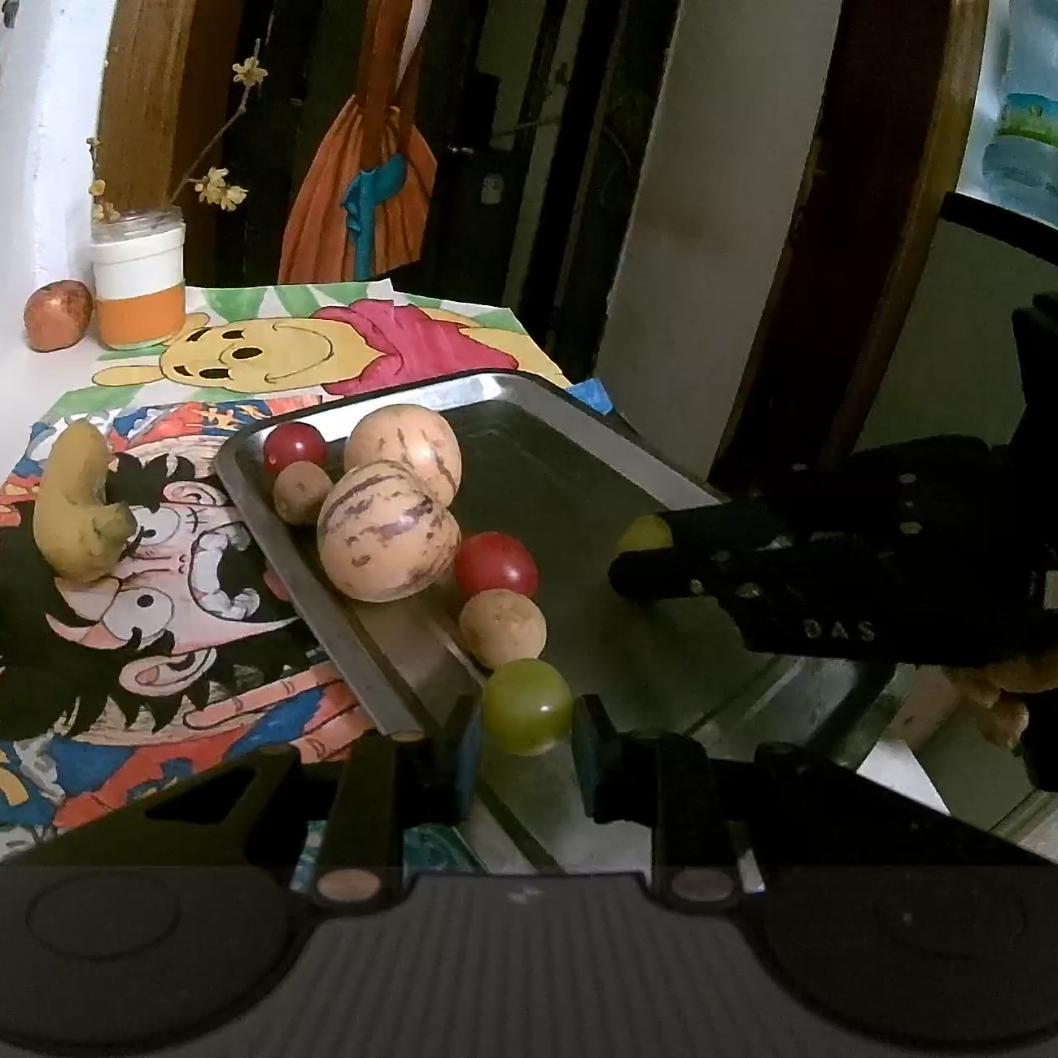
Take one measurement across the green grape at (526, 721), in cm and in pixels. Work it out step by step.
Actual span ~ 2.6 cm
Endpoints: (526, 658), (526, 756)
Apparent span = 756 - 658 = 98 px
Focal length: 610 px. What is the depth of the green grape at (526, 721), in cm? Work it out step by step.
Distance = focal length * actual span / apparent span = 610 * 2.6 / 98 = 16.2 cm
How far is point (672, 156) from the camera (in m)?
1.231
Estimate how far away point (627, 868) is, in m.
0.156
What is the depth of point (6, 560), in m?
0.192
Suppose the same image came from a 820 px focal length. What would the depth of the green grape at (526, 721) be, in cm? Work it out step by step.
Distance = focal length * actual span / apparent span = 820 * 2.6 / 98 = 21.8 cm
